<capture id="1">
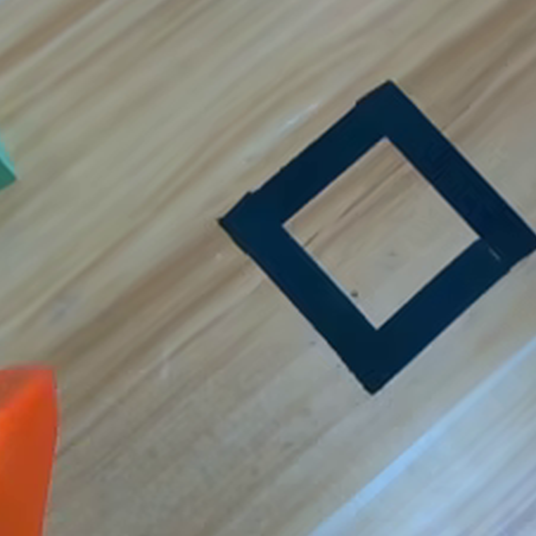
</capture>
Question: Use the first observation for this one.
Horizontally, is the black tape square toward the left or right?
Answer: Right

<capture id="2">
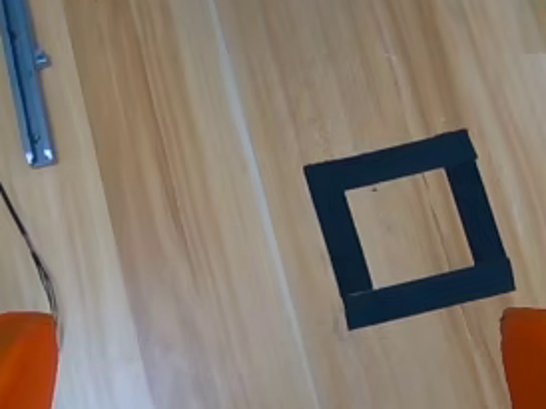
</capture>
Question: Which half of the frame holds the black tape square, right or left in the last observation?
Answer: Right

